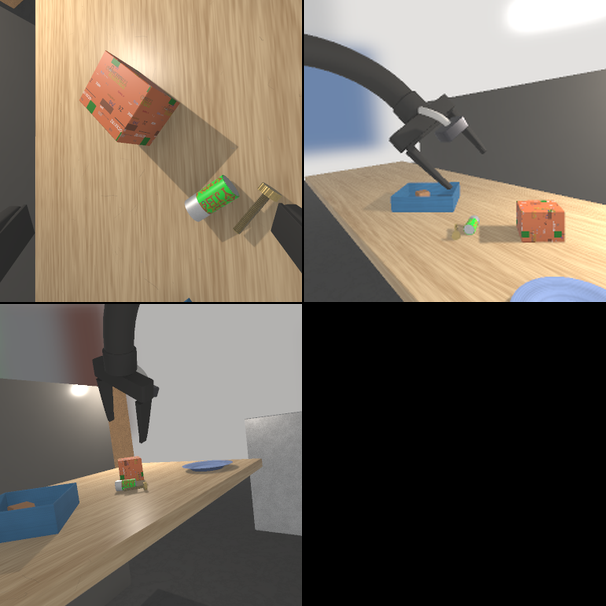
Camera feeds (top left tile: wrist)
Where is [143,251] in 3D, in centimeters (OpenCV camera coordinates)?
(-0.9, 13.2, 26.6)

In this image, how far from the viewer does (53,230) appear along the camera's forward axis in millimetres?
375

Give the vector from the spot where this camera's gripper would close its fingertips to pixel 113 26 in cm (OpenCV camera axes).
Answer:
(-6.0, -22.4, 22.4)

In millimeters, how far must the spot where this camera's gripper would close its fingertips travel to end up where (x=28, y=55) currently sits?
663

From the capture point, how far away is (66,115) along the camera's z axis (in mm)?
368

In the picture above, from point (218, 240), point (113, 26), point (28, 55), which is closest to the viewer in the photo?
point (218, 240)

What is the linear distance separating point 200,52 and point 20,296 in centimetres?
66.9

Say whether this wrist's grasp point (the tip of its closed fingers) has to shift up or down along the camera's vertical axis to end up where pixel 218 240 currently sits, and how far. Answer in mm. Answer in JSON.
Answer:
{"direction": "down", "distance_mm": 65}

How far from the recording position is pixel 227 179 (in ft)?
0.672

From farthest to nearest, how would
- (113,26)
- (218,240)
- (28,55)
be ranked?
(28,55)
(113,26)
(218,240)

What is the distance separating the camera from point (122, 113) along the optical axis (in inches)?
8.30

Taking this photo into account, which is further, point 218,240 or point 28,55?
point 28,55

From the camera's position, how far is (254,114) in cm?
20.1

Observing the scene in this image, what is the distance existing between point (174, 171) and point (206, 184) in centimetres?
4.1

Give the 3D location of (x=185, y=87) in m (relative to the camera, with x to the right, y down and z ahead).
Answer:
(0.042, -0.077, 0.243)

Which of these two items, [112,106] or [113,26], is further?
[113,26]

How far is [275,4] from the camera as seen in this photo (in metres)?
0.195

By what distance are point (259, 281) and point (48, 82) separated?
1.499ft

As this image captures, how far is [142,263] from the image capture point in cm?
26.6

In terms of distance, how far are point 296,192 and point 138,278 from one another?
0.217m

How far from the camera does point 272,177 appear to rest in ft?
0.625

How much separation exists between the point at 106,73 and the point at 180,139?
11.4 cm

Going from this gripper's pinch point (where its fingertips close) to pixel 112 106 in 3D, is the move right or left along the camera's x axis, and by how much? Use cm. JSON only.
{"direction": "left", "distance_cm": 4.3}

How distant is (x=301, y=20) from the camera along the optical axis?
0.183m

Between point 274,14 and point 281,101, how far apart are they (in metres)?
0.087

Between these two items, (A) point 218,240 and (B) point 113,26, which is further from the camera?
(B) point 113,26

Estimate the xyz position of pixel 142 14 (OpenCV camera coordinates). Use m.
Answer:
(-0.012, -0.192, 0.284)
